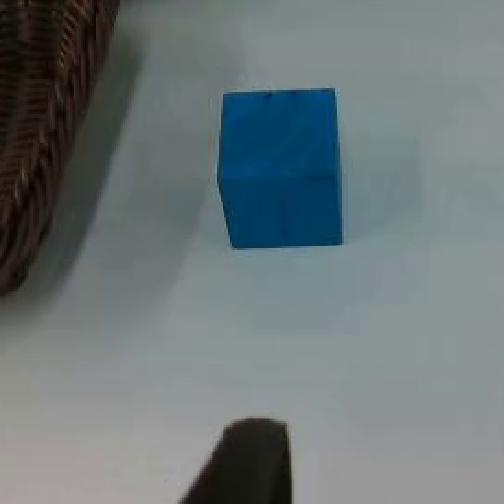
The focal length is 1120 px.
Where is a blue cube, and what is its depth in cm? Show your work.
Position in the image: (280, 144)
Opposite edges: (276, 93), (281, 245)
Apparent size = sqrt((281 - 276)**2 + (245 - 93)**2) = 152 px
Physical size ~ 6.6 cm
Depth = focal length * physical size / apparent size = 1120 * 6.6 / 152 = 48.6 cm
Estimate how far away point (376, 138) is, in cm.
52.4
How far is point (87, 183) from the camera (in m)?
0.516
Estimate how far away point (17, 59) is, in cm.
54.7
